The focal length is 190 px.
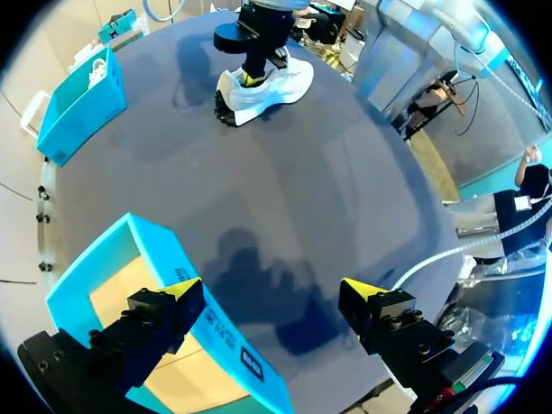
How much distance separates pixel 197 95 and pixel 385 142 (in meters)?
0.516

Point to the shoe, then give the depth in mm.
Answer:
(261, 83), 329 mm

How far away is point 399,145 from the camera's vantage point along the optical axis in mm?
451

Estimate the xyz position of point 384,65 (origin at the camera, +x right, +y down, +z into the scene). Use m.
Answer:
(0.460, -0.596, 0.537)

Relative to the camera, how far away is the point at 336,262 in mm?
341

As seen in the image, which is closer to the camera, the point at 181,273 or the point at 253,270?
the point at 181,273

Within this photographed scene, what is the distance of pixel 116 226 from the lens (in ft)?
0.559

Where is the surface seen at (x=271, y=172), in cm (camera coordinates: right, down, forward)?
(-0.8, -6.7, 36.9)

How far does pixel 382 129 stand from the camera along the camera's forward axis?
45.6 cm

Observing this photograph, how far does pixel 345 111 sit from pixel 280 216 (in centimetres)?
34.9

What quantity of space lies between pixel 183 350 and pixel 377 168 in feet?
1.901

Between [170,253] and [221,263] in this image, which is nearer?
[170,253]

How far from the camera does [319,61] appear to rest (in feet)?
1.666

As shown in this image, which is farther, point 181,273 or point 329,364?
point 329,364

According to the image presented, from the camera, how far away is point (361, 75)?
693 millimetres

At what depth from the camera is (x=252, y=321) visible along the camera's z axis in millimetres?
292

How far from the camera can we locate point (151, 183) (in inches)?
12.92

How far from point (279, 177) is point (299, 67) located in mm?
300
